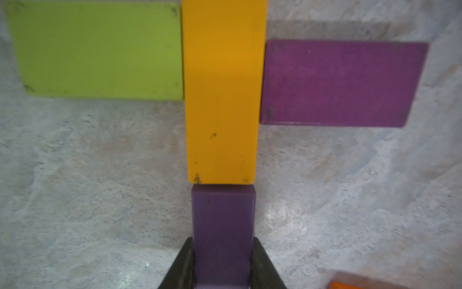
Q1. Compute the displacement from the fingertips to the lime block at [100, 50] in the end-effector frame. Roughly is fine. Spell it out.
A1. left by two inches, then up by four inches, then forward by zero inches

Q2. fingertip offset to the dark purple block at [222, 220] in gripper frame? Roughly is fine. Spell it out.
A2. left by zero inches, then up by one inch, then back by zero inches

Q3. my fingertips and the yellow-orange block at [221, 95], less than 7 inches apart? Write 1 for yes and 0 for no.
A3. 1

